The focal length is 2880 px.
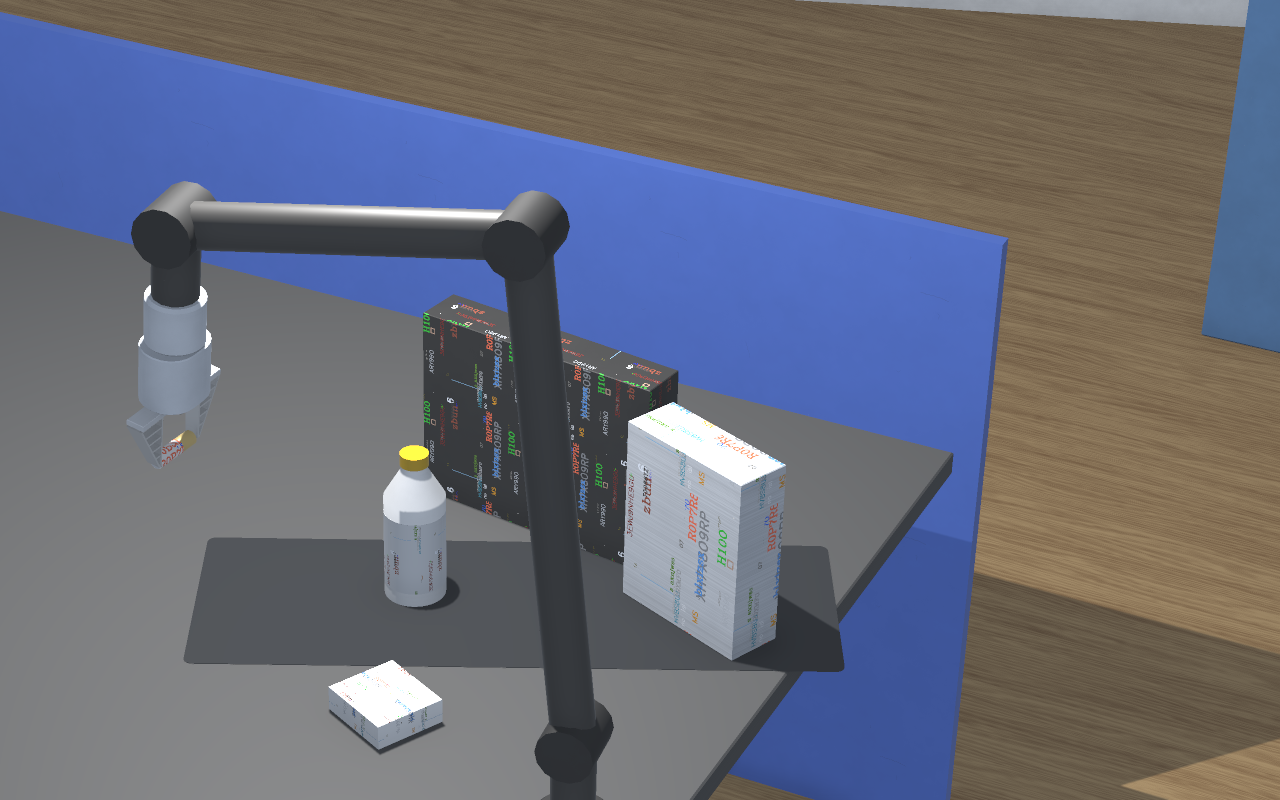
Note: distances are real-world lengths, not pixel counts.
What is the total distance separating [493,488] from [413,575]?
0.641 feet

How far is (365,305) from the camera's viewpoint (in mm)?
3533

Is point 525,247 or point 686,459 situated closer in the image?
point 525,247

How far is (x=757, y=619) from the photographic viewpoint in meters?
2.892

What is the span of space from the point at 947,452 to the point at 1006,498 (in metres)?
1.100

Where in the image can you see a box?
(385, 704)

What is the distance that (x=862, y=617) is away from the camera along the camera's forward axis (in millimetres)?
3520

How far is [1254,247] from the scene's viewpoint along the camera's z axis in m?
4.705

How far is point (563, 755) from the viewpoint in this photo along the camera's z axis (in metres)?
2.549

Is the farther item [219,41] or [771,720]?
[219,41]

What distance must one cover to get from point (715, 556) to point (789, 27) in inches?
127.68

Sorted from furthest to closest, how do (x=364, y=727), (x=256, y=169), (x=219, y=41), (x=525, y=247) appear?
1. (x=219, y=41)
2. (x=256, y=169)
3. (x=364, y=727)
4. (x=525, y=247)

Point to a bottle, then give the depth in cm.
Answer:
(414, 532), 291.3 cm

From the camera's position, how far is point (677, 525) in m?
2.885

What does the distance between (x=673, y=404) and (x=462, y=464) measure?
0.301 metres

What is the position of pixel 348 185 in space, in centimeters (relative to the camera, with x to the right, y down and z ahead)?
(-36.2, -26.6, 356.8)

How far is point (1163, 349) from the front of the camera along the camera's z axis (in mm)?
4773

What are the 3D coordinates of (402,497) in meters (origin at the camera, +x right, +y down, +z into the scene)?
(-0.240, 0.098, 2.903)

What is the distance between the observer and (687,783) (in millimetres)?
2712
